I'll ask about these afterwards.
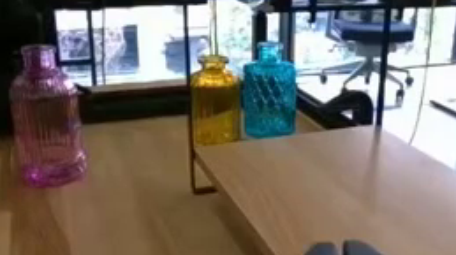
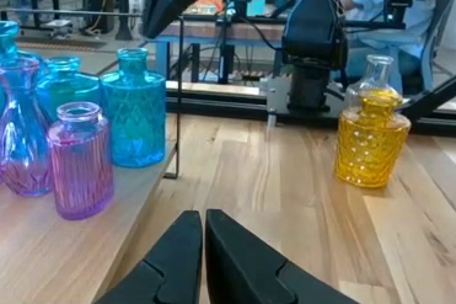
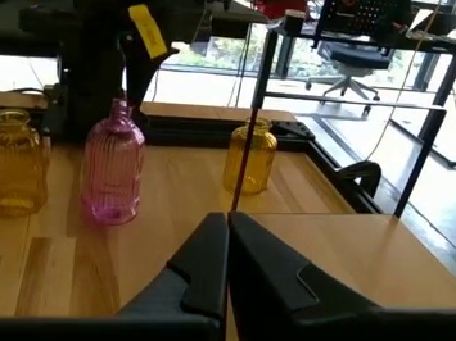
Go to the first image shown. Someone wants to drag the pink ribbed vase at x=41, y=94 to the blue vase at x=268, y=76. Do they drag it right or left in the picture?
right
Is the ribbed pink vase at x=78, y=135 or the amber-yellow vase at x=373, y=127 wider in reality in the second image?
amber-yellow vase
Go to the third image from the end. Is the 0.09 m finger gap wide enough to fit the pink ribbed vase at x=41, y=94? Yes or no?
Yes
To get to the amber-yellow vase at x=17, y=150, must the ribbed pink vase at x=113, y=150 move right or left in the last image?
left
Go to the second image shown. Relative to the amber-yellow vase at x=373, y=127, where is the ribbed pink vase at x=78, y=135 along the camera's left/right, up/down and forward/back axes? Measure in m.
left by 0.287, down by 0.018, back by 0.140
